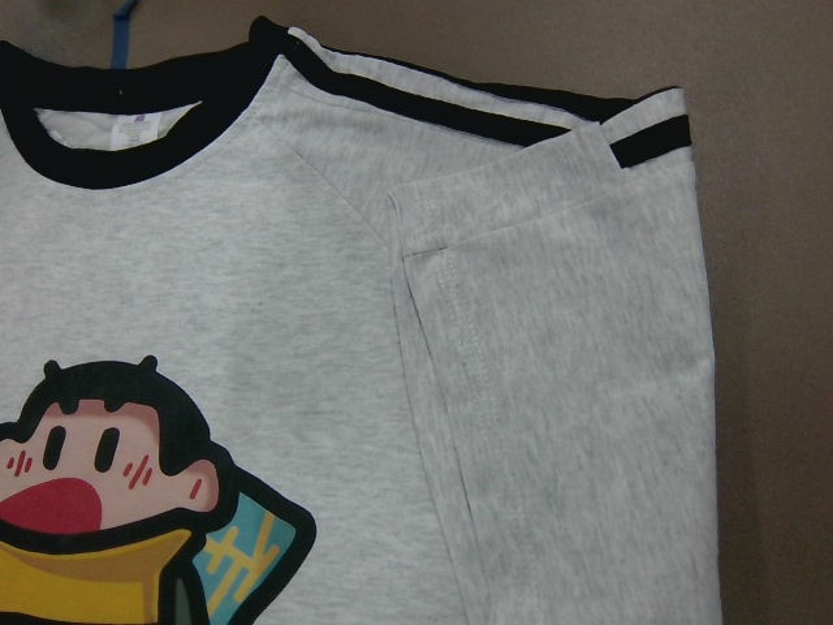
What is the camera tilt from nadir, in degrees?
Roughly 19 degrees.
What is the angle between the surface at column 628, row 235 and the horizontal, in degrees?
Roughly 30 degrees.
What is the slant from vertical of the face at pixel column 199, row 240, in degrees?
Roughly 89 degrees.
